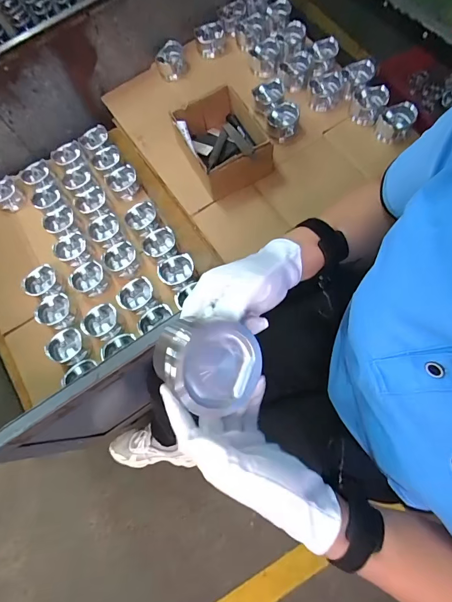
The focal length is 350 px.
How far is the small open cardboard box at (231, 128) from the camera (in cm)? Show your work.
Edges: (199, 99), (249, 185)
Actual span ~ 22.0 cm
Apparent span = sqrt((249 - 199)**2 + (185 - 99)**2) = 99 px
Distance = focal length * actual span / apparent span = 350 * 22.0 / 99 = 77.8 cm
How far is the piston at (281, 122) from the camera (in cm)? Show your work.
Edges: (283, 101), (283, 143)
Actual span ~ 9.5 cm
Apparent span = 143 - 101 = 42 px
Distance = focal length * actual span / apparent span = 350 * 9.5 / 42 = 79.2 cm
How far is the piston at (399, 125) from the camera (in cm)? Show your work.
Edges: (375, 122), (415, 122)
Actual span ~ 8.8 cm
Apparent span = 415 - 375 = 40 px
Distance = focal length * actual span / apparent span = 350 * 8.8 / 40 = 77.0 cm
